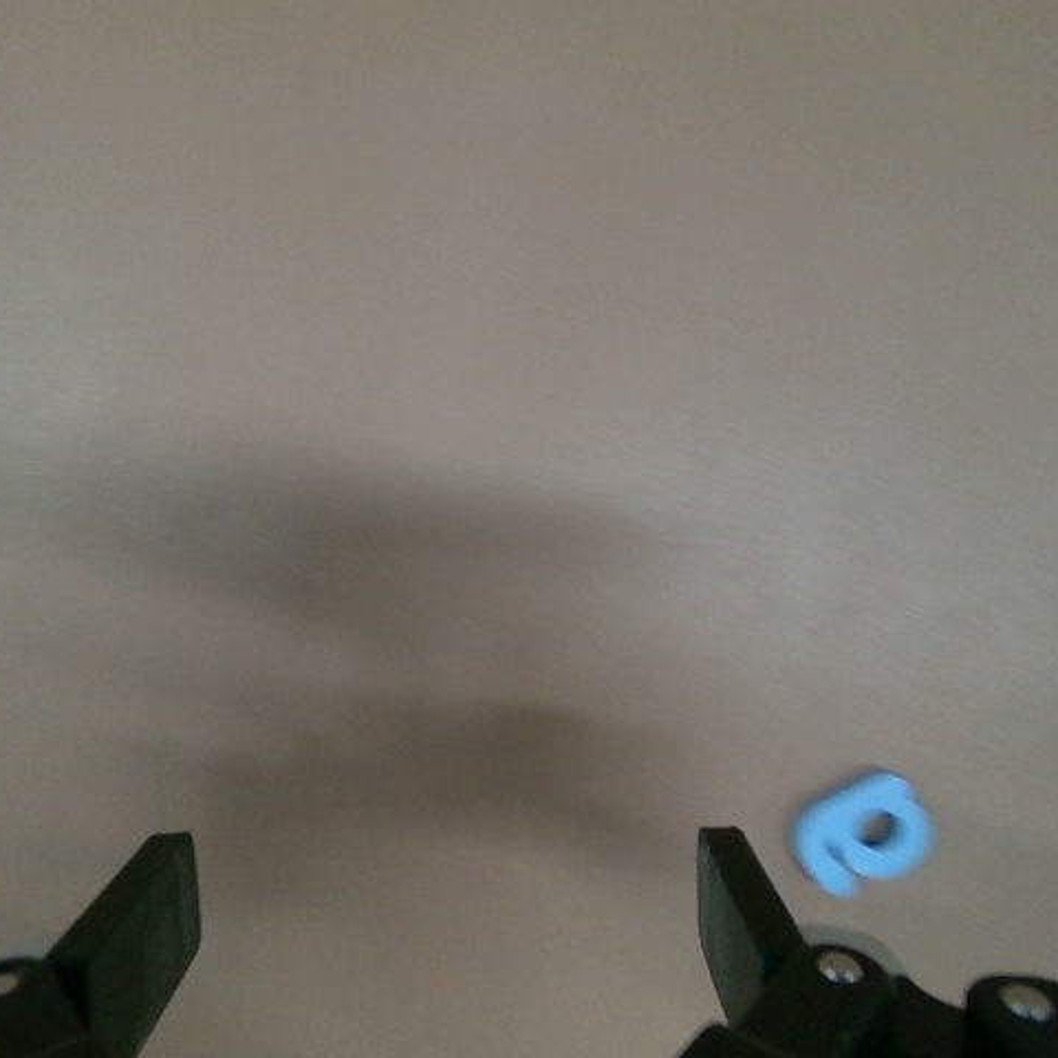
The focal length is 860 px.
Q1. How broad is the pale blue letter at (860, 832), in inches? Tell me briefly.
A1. The real width of the pale blue letter at (860, 832) is roughly 1.0 inches.

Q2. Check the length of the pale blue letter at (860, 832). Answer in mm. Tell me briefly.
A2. The length of the pale blue letter at (860, 832) is about 36 millimeters.

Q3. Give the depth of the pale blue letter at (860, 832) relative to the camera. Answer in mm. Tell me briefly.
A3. The range from the camera to the pale blue letter at (860, 832) is 226 millimeters.

